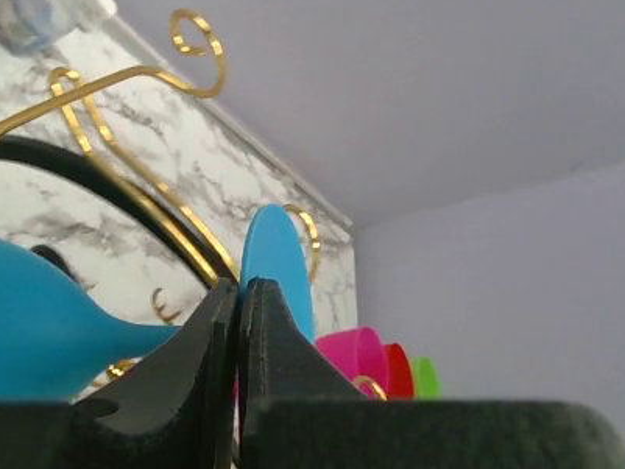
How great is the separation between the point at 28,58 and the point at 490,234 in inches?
31.04

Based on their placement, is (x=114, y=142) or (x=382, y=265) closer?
(x=114, y=142)

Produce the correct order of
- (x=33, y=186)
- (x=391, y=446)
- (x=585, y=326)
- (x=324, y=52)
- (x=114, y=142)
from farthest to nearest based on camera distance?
1. (x=585, y=326)
2. (x=324, y=52)
3. (x=114, y=142)
4. (x=33, y=186)
5. (x=391, y=446)

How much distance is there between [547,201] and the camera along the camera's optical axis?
1038 mm

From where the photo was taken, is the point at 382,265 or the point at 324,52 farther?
the point at 382,265

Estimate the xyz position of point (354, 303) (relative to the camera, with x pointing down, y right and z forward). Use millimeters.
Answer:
(120, 73, 1089)

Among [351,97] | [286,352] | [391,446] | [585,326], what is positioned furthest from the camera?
[585,326]

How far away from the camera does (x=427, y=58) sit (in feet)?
2.538

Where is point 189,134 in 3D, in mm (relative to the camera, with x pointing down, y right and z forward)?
(-125, -154, 754)

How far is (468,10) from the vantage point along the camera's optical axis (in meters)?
0.702

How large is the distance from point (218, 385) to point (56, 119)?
1.799 ft

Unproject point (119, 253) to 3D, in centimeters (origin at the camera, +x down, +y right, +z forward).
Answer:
(1.9, -19.3, 60.0)

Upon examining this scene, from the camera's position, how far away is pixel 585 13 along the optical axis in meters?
0.710

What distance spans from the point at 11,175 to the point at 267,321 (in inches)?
18.51

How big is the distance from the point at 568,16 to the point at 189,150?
1.551 ft

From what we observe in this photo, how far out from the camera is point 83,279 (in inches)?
21.68

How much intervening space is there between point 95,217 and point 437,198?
68.0 centimetres

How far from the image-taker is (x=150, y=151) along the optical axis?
0.678 meters

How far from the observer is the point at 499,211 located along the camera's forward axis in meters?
1.075

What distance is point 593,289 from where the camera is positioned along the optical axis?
0.954 m

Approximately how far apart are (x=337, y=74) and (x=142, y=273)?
36.8cm

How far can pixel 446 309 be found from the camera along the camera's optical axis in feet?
3.470

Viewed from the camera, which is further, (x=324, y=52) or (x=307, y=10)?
(x=324, y=52)
